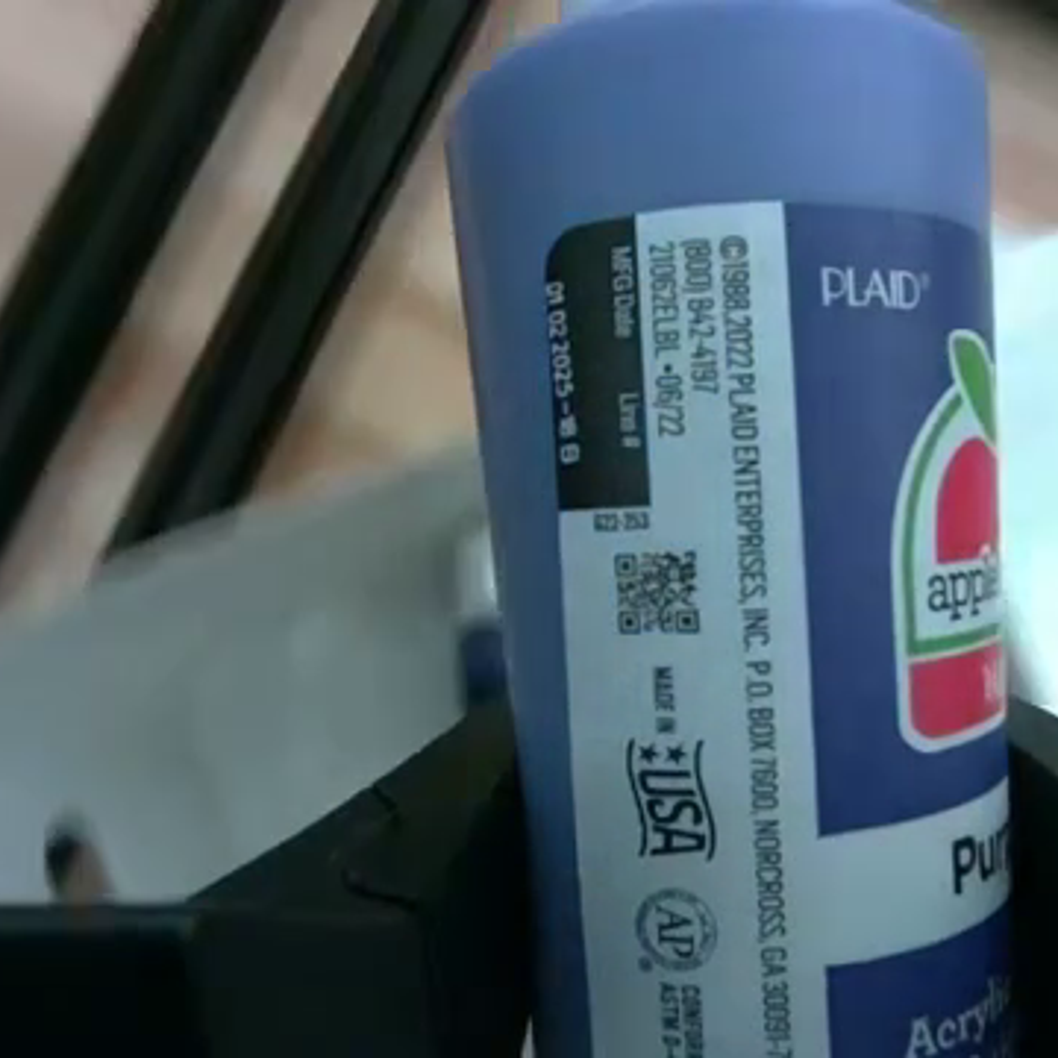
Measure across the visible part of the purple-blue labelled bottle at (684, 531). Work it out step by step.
Real size ~ 3.8 cm
Opposite edges: (495, 538), (994, 522)
Size in the image = sqrt((994 - 495)**2 + (538 - 522)**2) = 499 px
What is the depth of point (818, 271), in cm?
6.4
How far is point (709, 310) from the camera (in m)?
0.06
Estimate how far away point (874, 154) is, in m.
0.07
